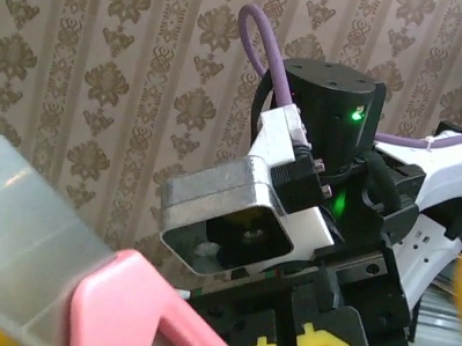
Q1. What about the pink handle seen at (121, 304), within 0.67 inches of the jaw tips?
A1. no

